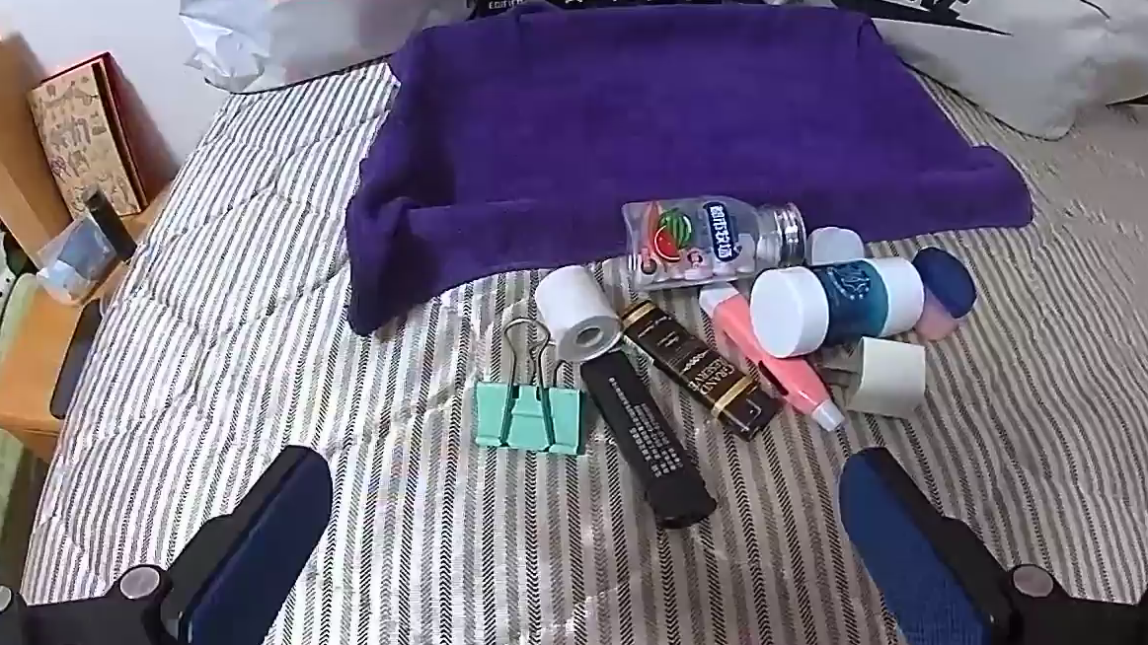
For the purple towel at x=527, y=120 versus the white tape roll at x=576, y=312, the deeper object is the purple towel.
A gripper closing on the white tape roll at x=576, y=312 needs an opening of about 1 inch.
The 3D distance between the purple towel at x=527, y=120 and the white tape roll at x=576, y=312 comes to 7 inches.
